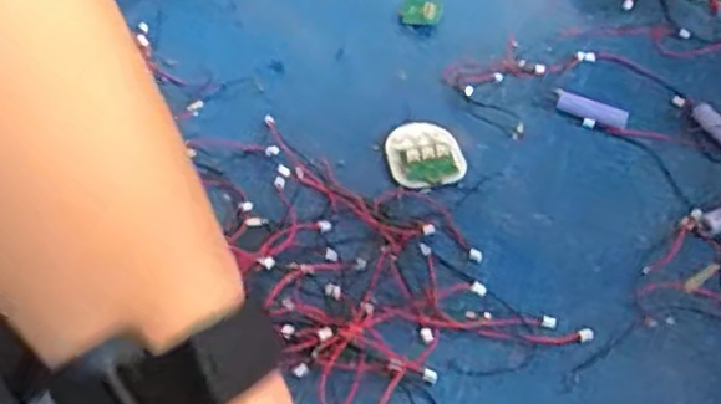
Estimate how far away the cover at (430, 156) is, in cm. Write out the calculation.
Edges: (383, 156), (464, 156)
Actual size ≈ 5.5 cm
Apparent size = 464 − 383 = 81 px
Focal length ≈ 820 px
Depth = focal length × actual size ÷ apparent size = 820 × 5.5 ÷ 81 = 55.7 cm
